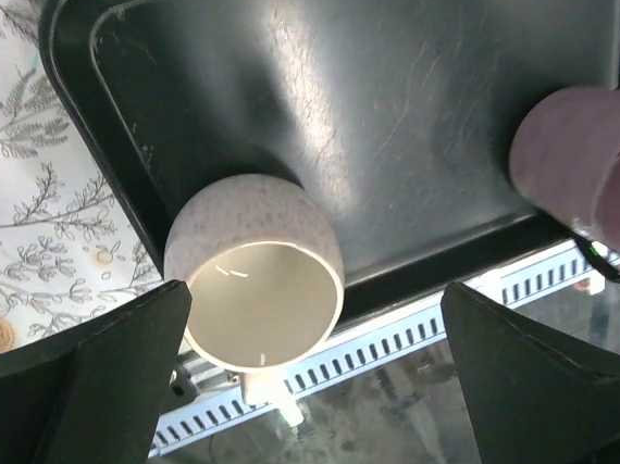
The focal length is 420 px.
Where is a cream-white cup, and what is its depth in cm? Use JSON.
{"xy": [259, 279], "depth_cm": 26.7}
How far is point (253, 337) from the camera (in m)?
0.23
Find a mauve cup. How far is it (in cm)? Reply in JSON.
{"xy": [583, 165], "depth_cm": 22.8}
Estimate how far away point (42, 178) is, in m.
0.23
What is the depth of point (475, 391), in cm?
11.9
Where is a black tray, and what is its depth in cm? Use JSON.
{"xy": [409, 100], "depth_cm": 26.2}
